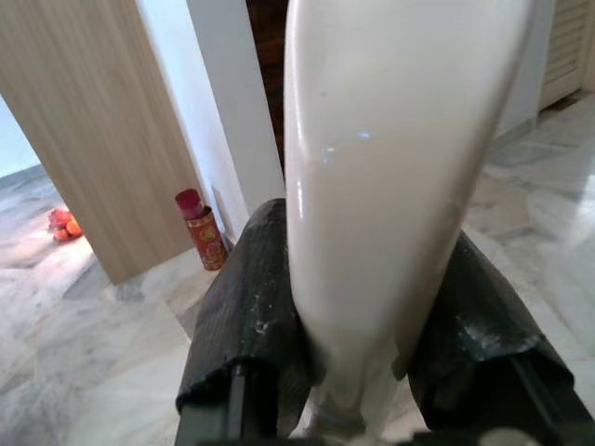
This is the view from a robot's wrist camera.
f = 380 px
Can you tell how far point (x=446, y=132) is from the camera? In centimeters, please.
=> 6.7 cm
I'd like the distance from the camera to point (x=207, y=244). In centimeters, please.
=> 133.1 cm
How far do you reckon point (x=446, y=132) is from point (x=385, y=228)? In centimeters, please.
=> 2.1 cm
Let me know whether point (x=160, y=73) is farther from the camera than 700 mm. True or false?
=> true
